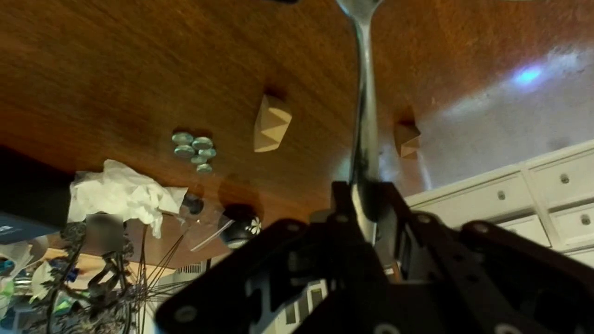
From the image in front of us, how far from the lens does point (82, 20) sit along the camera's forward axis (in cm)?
21.5

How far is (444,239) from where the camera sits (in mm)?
109

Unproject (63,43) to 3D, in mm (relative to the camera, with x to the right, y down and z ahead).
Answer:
(-159, -84, 229)

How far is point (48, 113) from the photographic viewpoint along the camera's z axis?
11.50 inches

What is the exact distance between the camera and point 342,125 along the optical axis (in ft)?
1.178

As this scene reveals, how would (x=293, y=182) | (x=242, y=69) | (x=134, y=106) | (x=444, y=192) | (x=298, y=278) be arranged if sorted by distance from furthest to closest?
(x=444, y=192) > (x=293, y=182) > (x=134, y=106) > (x=242, y=69) > (x=298, y=278)

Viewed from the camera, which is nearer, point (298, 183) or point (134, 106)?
point (134, 106)

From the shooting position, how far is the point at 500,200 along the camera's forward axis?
1.579 meters

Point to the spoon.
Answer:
(367, 102)

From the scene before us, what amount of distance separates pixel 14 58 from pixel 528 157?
58.3cm

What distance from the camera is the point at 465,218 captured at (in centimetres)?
164.2

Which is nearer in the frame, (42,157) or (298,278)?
(298,278)

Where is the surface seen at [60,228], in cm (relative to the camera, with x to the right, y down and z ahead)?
(-25.3, 6.3, 36.1)

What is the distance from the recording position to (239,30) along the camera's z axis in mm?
235

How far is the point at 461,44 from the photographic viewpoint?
270 mm

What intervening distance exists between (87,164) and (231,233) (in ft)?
0.699

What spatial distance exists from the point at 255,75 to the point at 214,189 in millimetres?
234

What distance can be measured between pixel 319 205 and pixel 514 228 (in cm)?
131.8
